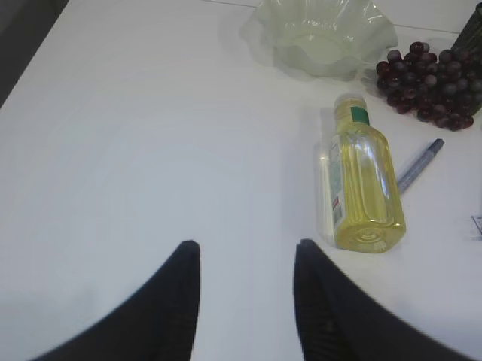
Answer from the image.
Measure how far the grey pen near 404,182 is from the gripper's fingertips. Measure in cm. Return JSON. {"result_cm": 38.2}
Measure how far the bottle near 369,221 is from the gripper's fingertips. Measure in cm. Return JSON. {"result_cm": 25.9}
